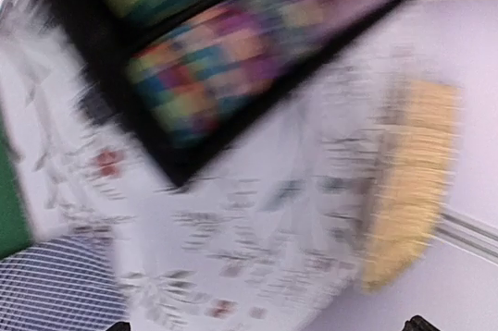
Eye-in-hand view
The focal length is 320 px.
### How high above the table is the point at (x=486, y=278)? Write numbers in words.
four inches

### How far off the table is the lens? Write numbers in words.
five inches

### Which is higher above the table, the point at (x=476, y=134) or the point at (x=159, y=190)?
the point at (x=476, y=134)

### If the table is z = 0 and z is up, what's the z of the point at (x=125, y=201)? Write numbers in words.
zero inches

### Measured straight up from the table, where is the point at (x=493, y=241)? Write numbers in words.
four inches

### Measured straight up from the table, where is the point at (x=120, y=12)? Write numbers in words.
one inch

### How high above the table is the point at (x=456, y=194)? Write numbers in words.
one inch

